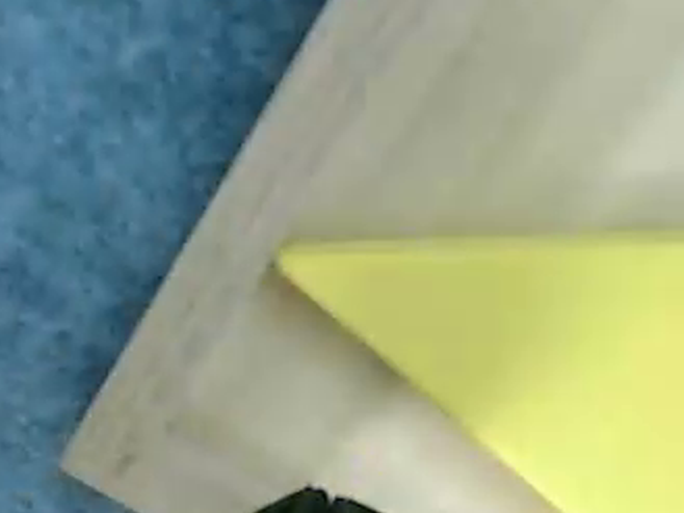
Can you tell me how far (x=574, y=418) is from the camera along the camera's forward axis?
12.2 centimetres

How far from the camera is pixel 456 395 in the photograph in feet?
0.399

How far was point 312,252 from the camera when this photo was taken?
11.9 cm

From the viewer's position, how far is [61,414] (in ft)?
0.443

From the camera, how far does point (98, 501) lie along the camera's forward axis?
13.8cm

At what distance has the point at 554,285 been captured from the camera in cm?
11.8

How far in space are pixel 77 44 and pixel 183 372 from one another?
0.142 ft

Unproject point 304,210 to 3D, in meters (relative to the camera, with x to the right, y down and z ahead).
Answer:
(-0.005, -0.006, 0.124)

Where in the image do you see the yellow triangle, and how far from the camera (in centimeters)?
[676, 364], 12.0 centimeters

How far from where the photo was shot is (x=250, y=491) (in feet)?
0.432

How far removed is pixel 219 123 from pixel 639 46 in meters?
0.054

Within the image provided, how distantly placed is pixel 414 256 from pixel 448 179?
12mm

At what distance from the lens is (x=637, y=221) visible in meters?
0.123

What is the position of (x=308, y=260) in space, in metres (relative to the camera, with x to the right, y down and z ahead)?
(-0.004, 0.001, 0.118)

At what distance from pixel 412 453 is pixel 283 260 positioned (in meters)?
0.036
